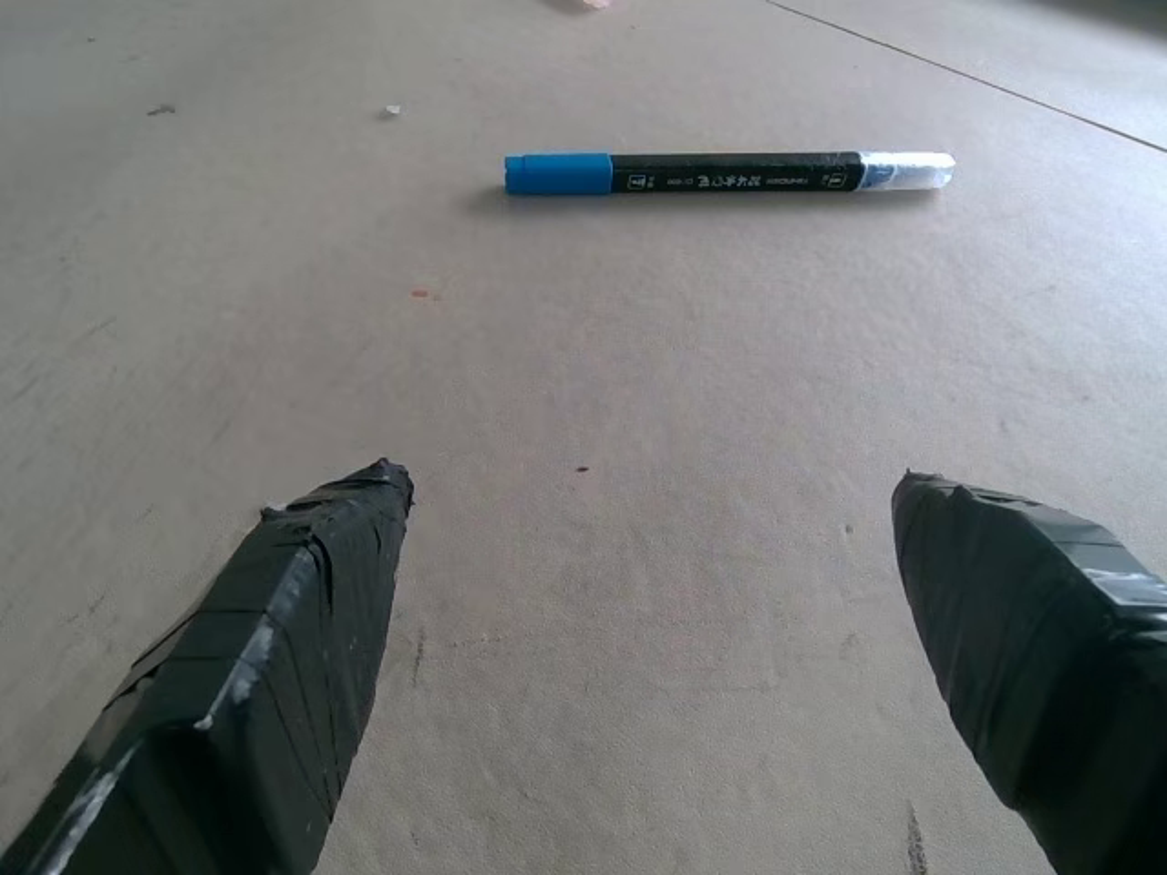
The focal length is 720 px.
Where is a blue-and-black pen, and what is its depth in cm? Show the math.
Location: (586, 172)
Opposite edges: (505, 174), (952, 171)
Span in pixels = sqrt((952 - 505)^2 + (174 - 171)^2) = 447 px
Physical span ≈ 14.4 cm
Depth = focal length * physical span / span in pixels = 720 * 14.4 / 447 = 23.2 cm
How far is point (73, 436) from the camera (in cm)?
15.4
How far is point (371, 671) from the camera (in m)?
0.083
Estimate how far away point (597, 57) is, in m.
0.265
